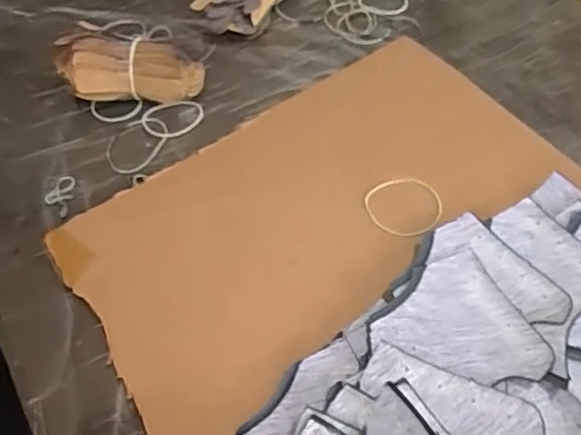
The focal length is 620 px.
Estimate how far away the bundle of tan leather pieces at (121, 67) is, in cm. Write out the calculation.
Endpoints: (56, 65), (205, 69)
True size ≈ 12.9 cm
Size in the image = √((205 - 56)² + (69 - 65)²) = 149 px
Distance from the camera = focal length × true size / size in the image = 620 × 12.9 / 149 = 53.7 cm
